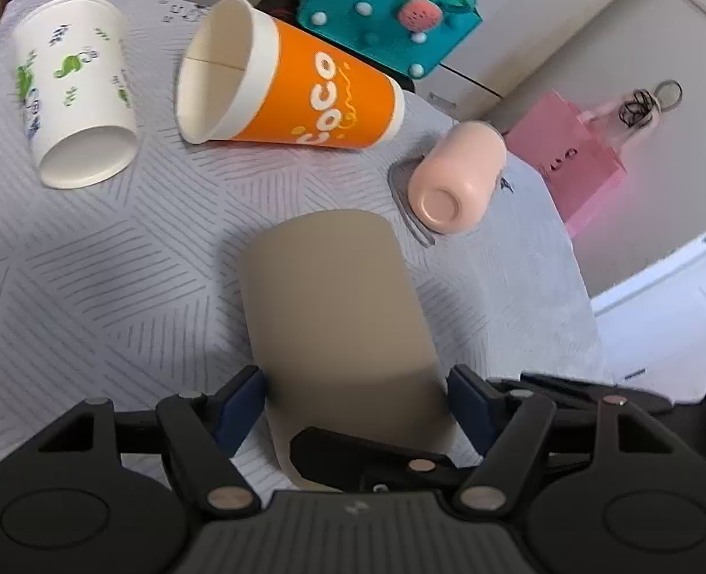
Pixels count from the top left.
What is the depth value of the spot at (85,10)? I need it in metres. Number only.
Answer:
0.147
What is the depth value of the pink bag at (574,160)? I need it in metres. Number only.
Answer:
0.896
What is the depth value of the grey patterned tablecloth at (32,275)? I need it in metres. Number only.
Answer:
0.155
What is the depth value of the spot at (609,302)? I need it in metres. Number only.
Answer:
0.916
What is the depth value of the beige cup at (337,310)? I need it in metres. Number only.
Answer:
0.147
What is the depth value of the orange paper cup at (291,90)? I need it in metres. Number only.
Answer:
0.209
